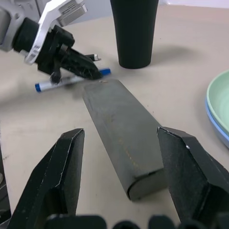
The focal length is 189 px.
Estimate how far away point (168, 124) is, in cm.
21.5
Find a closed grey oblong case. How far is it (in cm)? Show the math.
Location: (121, 132)
Edge pixels: (104, 146), (157, 122)
Size in pixels = sqrt((157 - 104)^2 + (146 - 122)^2) = 58 px
Actual size ≈ 5.6 cm
Distance from the camera = focal length * actual size / size in pixels = 189 * 5.6 / 58 = 18.2 cm
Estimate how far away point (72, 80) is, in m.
0.318
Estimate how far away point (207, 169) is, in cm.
6.4
